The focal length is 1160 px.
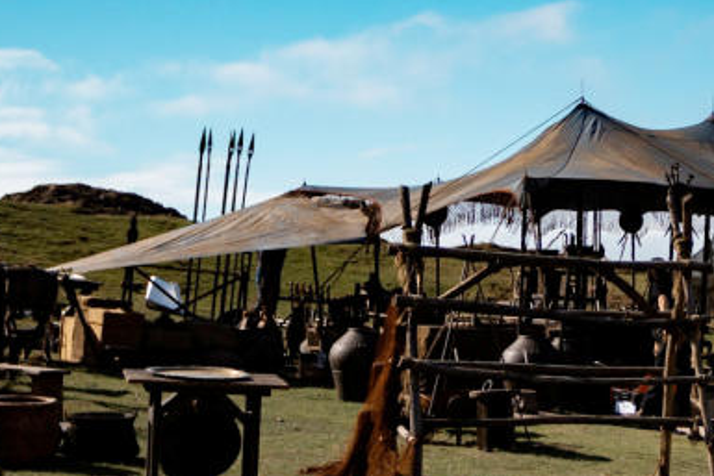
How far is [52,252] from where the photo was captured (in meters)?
52.9

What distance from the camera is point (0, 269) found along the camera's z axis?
18235 millimetres

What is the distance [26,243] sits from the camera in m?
54.6

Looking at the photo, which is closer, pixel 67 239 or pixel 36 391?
pixel 36 391

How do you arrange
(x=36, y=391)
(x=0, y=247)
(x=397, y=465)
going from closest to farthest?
(x=397, y=465) < (x=36, y=391) < (x=0, y=247)

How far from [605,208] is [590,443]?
9078 millimetres

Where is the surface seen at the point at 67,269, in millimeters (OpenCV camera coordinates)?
(-5386, 660, 23185)

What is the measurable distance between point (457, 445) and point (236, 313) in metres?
15.6

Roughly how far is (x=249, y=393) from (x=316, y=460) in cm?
250

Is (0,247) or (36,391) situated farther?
(0,247)

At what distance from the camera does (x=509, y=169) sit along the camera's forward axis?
76.6 ft

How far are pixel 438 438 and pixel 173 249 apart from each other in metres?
11.6

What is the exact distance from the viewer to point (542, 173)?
2191cm

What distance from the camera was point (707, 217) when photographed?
21.8 m

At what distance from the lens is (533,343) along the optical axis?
1782 cm

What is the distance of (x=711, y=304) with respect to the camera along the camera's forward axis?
2840cm

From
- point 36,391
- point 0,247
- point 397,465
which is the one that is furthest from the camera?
point 0,247

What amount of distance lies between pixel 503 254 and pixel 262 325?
1350 centimetres

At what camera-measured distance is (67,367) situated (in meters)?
21.8

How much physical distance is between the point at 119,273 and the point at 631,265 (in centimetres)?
4098

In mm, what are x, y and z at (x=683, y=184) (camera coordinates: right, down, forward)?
(5903, -1005, 20714)

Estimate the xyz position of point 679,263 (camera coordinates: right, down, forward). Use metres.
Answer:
(3.27, 0.24, 11.54)
